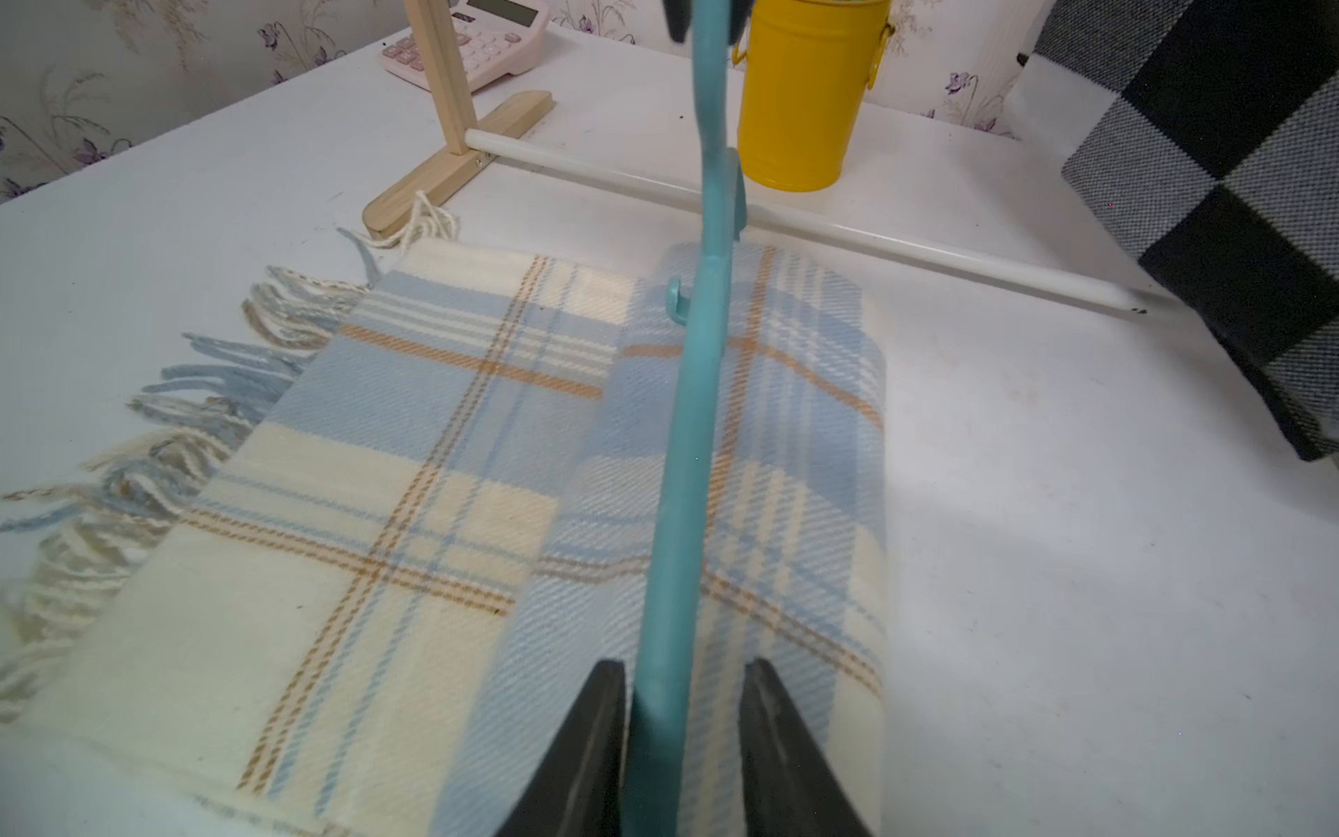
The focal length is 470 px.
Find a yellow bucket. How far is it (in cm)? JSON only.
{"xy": [816, 42], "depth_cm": 30.3}
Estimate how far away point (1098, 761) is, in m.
0.167
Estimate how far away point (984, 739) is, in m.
0.169
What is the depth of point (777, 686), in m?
0.083
